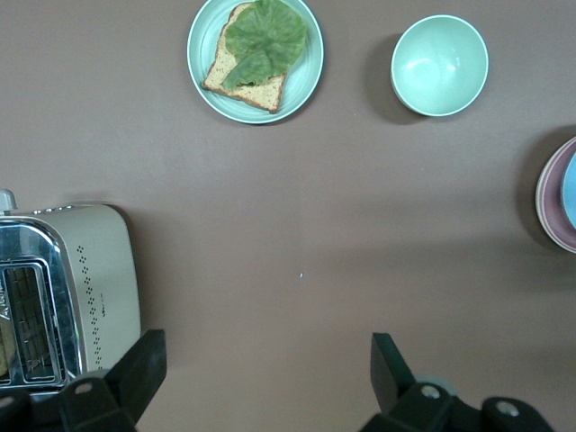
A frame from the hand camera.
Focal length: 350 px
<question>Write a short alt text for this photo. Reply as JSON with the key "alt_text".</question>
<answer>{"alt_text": "Overhead view of a table with a toaster, a plate holding bread and a green leaf, a bowl and some stacked dishes, with dark gripper fingers at the bottom edge."}</answer>
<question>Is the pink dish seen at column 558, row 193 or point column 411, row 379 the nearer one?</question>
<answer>point column 411, row 379</answer>
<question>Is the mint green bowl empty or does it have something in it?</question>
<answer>The mint green bowl is empty.</answer>
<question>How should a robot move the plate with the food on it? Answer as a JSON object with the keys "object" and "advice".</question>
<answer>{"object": "plate with food", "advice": "Hold it by the rim, keep it level and move slowly so the food does not slide off."}</answer>
